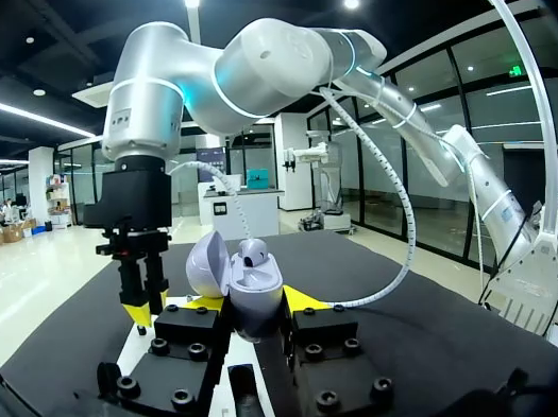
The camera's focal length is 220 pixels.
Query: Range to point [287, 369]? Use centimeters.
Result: 18.4 centimeters
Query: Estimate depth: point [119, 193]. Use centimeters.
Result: 18.2 centimeters
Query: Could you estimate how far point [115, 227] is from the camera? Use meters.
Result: 0.178 meters
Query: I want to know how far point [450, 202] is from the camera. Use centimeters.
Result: 186.9 centimeters
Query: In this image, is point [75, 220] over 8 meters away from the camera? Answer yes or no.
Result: no
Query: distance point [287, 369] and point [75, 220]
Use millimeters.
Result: 6300 millimeters
